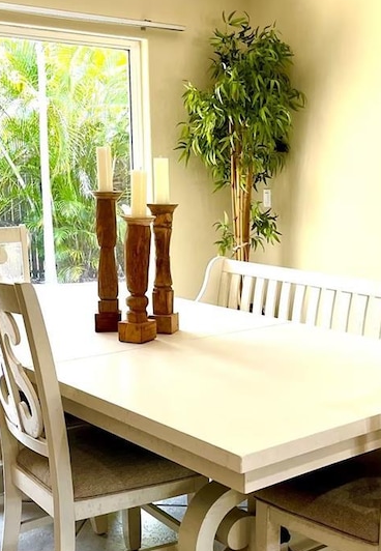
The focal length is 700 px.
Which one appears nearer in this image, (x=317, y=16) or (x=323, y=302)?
(x=323, y=302)

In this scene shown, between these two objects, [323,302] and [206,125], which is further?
[206,125]

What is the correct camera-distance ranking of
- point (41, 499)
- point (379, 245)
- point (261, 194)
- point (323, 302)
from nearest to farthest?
point (41, 499) < point (323, 302) < point (379, 245) < point (261, 194)

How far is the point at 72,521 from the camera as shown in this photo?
1.71 meters

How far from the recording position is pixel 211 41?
14.0 ft

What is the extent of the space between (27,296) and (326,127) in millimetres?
2791

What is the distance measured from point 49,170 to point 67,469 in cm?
259

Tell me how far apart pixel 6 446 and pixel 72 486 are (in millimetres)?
318

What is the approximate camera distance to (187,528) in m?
1.73

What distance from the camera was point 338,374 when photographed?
1759 millimetres

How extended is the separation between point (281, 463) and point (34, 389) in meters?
0.68

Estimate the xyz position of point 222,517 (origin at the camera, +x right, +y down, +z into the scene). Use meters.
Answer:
(0.08, 0.61, 1.76)

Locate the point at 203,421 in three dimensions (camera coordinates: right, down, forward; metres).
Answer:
(0.03, 0.30, 1.44)

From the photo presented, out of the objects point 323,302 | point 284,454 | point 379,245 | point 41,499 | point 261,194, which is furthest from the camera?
point 261,194

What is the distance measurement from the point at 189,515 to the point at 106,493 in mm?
215

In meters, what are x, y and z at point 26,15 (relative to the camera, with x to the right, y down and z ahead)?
(-0.87, -1.38, 3.74)

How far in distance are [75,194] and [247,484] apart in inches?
118

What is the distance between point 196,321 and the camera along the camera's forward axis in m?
2.47

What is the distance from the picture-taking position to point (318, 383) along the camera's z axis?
1687 mm

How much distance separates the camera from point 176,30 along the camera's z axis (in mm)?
4216

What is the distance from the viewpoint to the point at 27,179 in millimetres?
3924

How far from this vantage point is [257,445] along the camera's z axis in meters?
1.30

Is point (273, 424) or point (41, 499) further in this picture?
point (41, 499)
